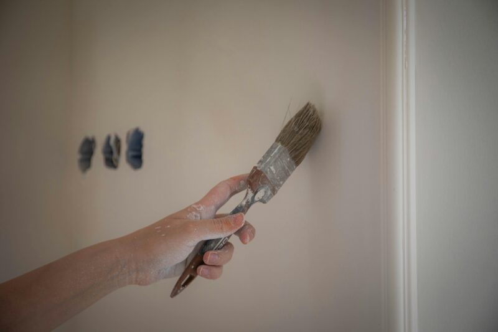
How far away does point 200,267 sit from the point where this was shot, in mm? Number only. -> 489
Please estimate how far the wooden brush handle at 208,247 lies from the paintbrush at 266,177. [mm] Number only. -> 94
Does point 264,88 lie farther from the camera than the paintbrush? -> yes
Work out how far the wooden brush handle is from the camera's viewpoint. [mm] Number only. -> 492
